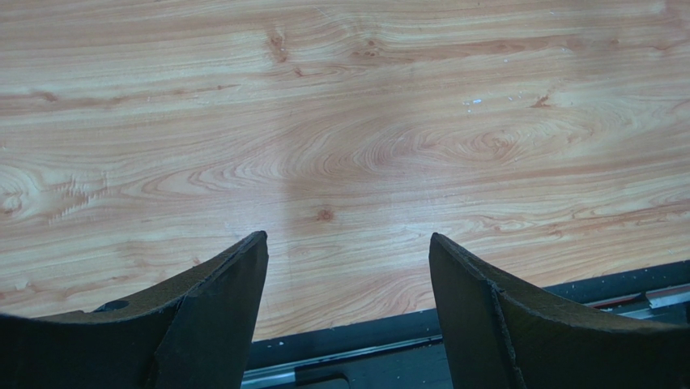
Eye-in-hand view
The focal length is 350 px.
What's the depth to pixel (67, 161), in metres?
0.317 metres.
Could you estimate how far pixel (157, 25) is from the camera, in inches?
12.6 inches.
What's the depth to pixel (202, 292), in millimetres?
84 millimetres.
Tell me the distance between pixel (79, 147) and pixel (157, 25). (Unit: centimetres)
13.3 centimetres.
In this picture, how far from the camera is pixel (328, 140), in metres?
0.348 metres.
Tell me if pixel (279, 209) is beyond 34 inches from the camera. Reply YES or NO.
NO.
